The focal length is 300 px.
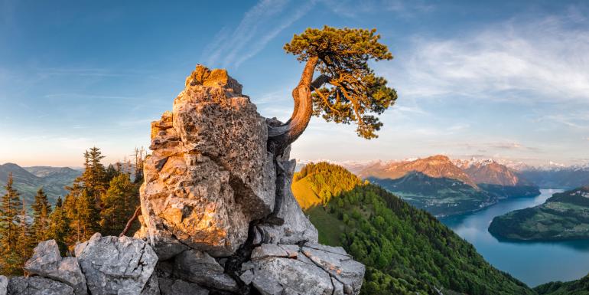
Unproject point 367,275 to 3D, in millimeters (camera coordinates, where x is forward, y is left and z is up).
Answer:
(68000, -16522, -28893)

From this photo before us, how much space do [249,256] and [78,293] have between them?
762cm

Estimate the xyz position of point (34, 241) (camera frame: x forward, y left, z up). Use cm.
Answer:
(5422, 4683, -1697)

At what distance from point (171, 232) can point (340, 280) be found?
8.82 meters

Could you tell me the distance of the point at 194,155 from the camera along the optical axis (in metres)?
14.3

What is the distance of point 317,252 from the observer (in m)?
17.6

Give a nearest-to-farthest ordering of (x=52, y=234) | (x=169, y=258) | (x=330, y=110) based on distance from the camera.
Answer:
(x=169, y=258) < (x=330, y=110) < (x=52, y=234)

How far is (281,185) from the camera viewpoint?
65.6 feet

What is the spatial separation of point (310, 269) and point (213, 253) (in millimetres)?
4987

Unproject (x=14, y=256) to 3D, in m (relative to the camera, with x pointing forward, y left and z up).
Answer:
(43.94, 40.97, -15.87)

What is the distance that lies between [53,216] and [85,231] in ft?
87.7

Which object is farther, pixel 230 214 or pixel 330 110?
pixel 330 110

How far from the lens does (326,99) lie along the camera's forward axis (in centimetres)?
2420

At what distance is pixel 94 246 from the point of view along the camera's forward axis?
41.5 feet

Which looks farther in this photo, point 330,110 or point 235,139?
point 330,110

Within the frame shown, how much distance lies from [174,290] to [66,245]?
49.3 m

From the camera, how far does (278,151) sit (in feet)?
66.6

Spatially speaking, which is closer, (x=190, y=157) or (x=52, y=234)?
(x=190, y=157)

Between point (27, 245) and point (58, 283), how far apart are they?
2310 inches

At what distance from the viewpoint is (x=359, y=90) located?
926 inches

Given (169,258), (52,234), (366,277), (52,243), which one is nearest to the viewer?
(52,243)

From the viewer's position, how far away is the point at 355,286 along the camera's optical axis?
52.4 feet

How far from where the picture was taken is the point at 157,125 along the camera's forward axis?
16.4 metres
